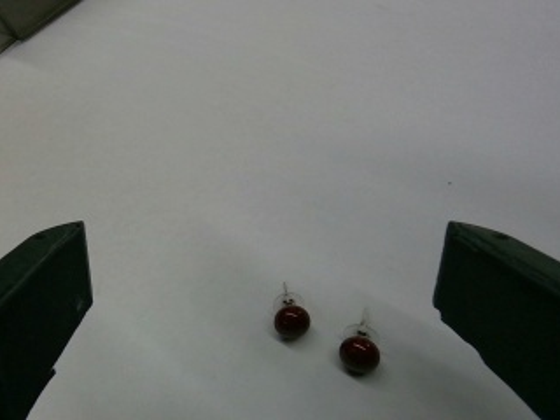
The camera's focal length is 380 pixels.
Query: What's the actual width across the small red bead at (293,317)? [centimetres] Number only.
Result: 1
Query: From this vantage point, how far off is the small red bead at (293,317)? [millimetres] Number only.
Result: 121
